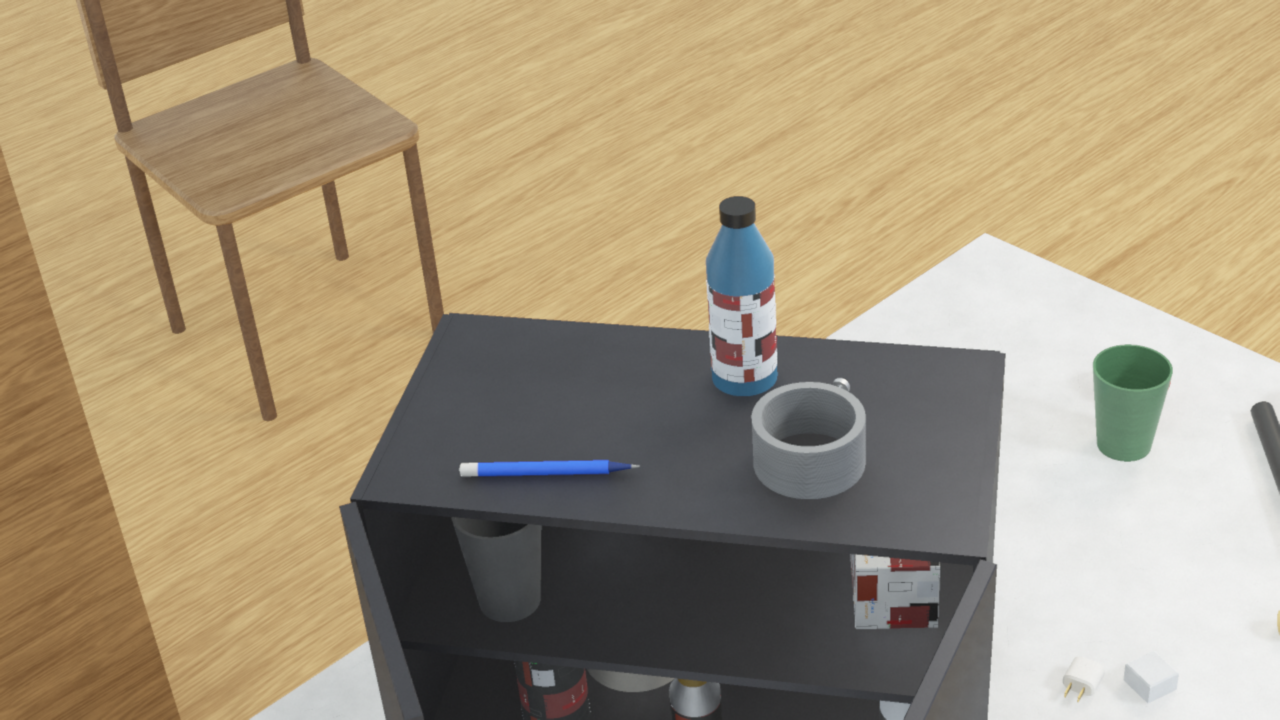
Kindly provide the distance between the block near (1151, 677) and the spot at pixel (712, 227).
Straight line: 2.27 metres.

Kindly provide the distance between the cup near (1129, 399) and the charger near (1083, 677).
Straight line: 0.34 metres.

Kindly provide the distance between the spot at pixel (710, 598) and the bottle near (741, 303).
Straight line: 0.27 metres.

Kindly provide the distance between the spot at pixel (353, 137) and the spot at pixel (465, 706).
Straight line: 1.79 metres.

